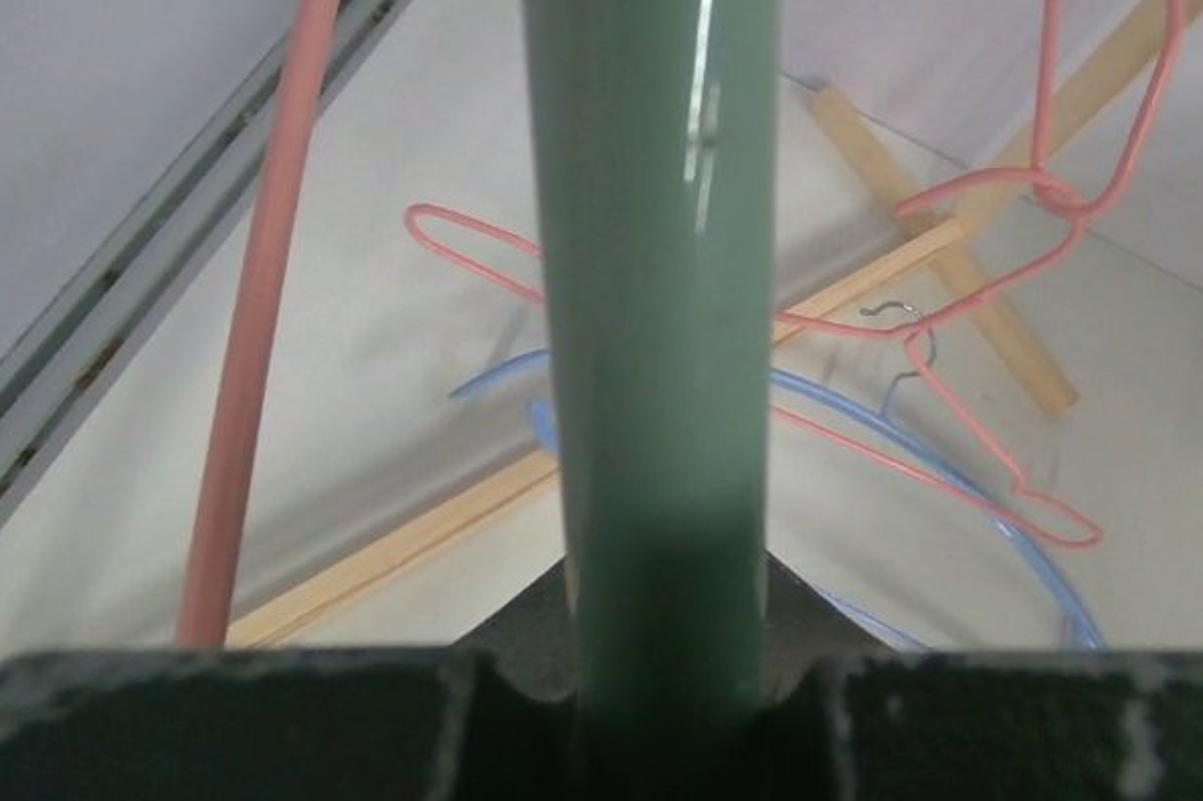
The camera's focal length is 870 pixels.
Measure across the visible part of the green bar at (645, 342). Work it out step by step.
Actual span ≈ 1.5 cm
Edge pixels: (552, 342), (767, 342)
Apparent span = 767 - 552 = 215 px
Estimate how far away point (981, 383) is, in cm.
56.6
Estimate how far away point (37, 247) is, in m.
0.434
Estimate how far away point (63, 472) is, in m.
0.405
